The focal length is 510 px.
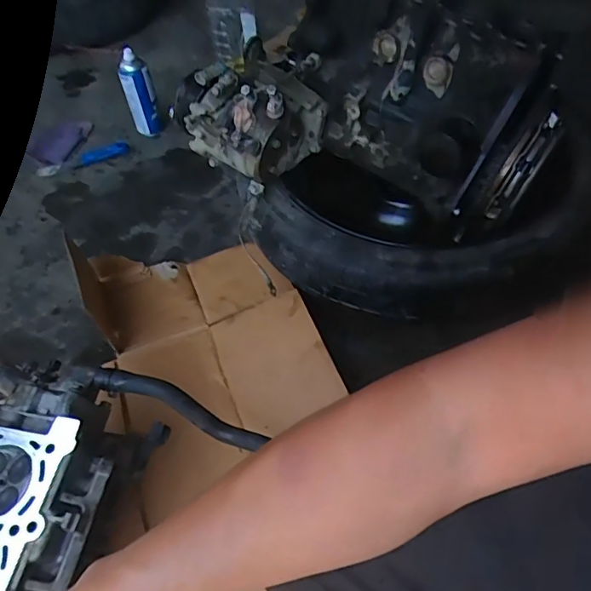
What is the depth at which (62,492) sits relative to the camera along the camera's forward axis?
1.717ft

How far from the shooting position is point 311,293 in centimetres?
83.6

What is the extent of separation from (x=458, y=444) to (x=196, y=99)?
0.691 metres

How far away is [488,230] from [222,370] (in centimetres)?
47.9

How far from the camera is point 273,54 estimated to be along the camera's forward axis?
1.370m

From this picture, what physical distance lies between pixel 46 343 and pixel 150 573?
677 millimetres

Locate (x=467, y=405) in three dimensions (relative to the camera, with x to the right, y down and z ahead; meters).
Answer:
(0.086, 0.055, 0.255)

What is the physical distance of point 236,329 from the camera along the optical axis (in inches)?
32.53

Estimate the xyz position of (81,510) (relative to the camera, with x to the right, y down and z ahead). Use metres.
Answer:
(-0.219, 0.220, 0.522)

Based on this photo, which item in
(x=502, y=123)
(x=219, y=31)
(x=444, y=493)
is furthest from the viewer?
(x=219, y=31)

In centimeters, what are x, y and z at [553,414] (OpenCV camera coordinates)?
(11.8, 5.4, 23.3)

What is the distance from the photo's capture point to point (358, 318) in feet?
2.691

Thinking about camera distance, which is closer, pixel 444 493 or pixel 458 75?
pixel 444 493

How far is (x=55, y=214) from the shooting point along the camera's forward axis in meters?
1.059

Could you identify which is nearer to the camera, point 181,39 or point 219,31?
point 219,31

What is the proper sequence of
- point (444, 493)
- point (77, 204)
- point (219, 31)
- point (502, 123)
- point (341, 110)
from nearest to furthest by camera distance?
point (444, 493) < point (502, 123) < point (341, 110) < point (77, 204) < point (219, 31)

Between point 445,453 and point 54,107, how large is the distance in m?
1.384

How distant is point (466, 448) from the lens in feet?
0.862

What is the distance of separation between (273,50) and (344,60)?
0.638 meters

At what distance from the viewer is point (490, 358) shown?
0.256 m

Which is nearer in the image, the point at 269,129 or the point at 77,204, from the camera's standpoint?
the point at 269,129

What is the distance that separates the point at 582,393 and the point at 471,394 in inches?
1.95

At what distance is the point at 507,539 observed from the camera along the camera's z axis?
365 mm
